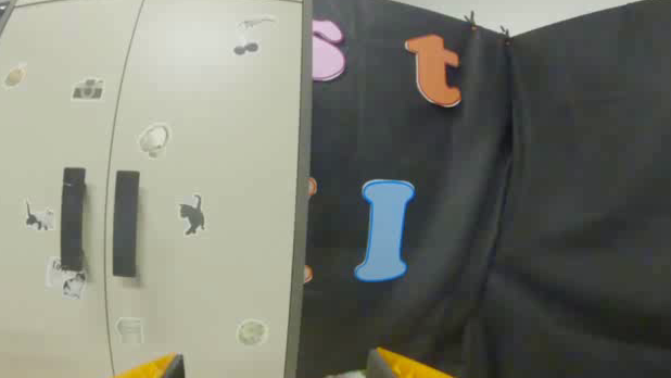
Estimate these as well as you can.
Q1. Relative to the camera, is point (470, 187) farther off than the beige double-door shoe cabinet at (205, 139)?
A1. Yes

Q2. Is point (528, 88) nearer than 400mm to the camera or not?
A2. No

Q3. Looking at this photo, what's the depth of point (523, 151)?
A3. 970mm

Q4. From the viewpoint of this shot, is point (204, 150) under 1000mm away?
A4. Yes

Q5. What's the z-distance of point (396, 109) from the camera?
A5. 974mm

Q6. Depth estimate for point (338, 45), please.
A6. 928mm

